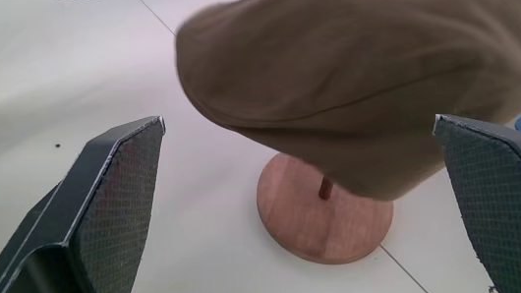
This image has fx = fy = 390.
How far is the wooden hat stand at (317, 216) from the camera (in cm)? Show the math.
Actual size ~ 13.0 cm
Endpoints: (257, 188), (378, 245)
Size in the image = sqrt((378 - 257)**2 + (245 - 188)**2) = 134 px
Depth = focal length * actual size / size in the image = 390 * 13.0 / 134 = 37.8 cm
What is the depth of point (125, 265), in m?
0.075
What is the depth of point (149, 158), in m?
0.092
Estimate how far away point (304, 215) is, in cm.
38.9
